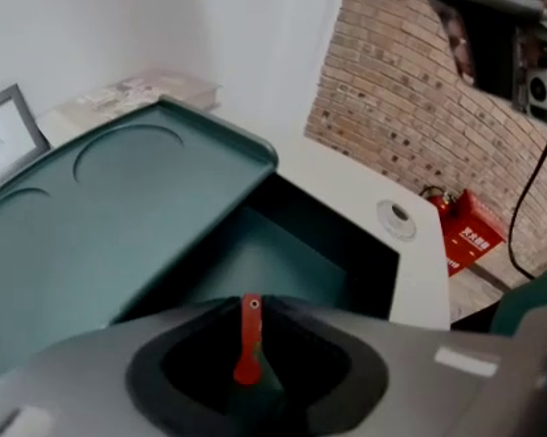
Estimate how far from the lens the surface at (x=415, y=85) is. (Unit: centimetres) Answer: 75.0 centimetres, roughly.
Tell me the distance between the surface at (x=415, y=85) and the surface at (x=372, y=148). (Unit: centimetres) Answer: I'd say 40.5 centimetres.
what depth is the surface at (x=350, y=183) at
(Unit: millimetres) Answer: Depth: 273 millimetres.
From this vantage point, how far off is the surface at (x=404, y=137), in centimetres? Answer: About 94.0 centimetres from the camera.
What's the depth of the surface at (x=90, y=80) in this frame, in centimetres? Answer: Its depth is about 20.1 centimetres.
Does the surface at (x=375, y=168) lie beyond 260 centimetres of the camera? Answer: no
